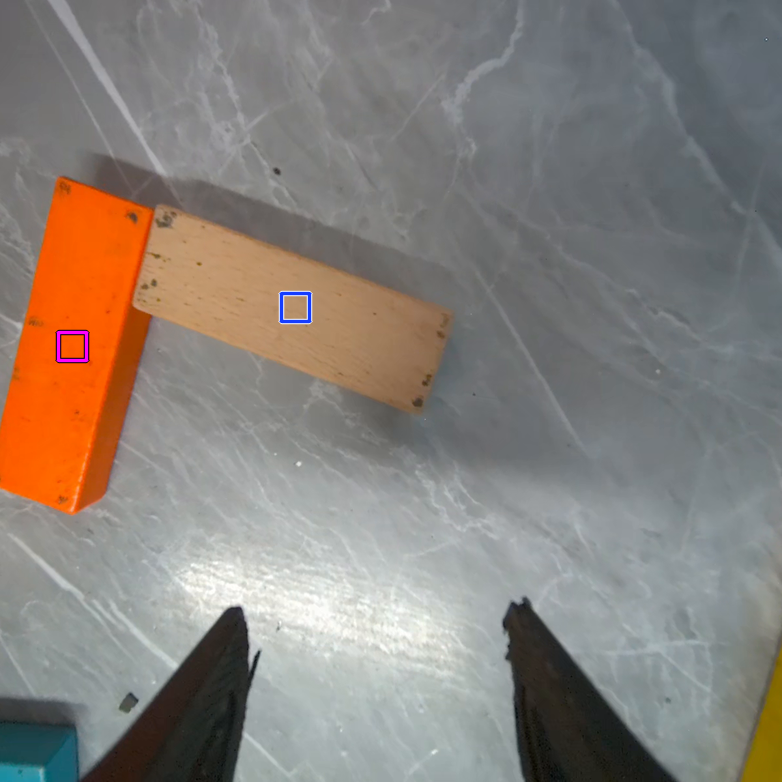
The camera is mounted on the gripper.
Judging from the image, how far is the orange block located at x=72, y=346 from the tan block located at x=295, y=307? 0.067 metres.
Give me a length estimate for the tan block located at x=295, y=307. 0.089 metres.
